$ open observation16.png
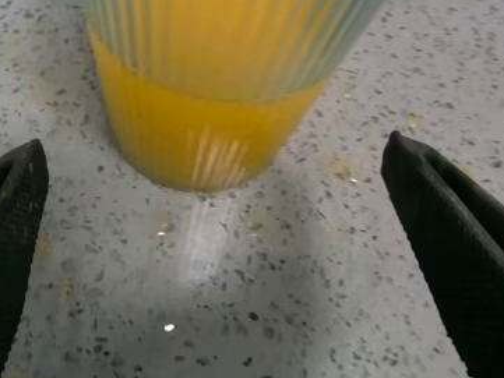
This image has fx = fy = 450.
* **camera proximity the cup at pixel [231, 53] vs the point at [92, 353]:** The cup at pixel [231, 53]
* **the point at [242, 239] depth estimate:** 16.2 cm
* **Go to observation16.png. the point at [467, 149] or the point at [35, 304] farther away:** The point at [467, 149]
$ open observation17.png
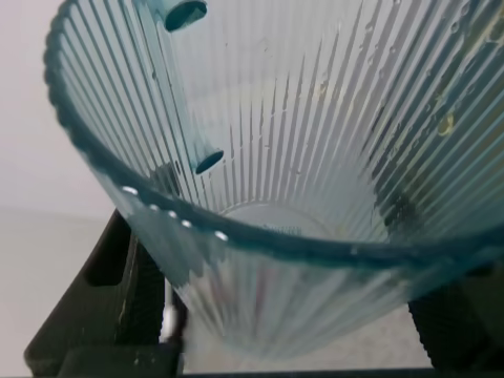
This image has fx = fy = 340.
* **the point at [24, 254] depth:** 45.3 cm
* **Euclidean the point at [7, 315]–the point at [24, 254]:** 8.0 cm
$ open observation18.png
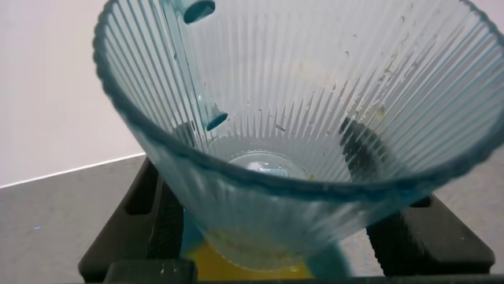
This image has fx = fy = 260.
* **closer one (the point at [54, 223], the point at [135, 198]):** The point at [135, 198]
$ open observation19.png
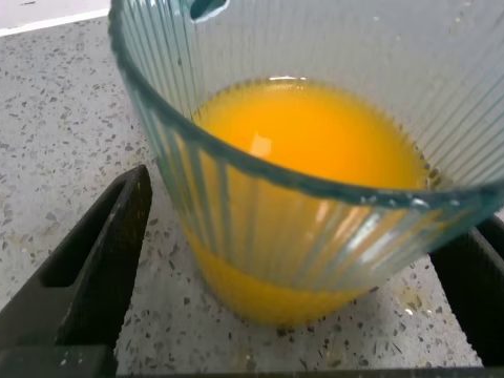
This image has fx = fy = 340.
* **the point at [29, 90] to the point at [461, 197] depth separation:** 14.9 cm
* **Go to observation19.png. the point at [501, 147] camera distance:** 7.1 cm
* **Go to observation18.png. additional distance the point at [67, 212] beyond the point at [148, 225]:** 35.6 cm
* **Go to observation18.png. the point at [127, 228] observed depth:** 7.2 cm
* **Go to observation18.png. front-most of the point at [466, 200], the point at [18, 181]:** The point at [466, 200]
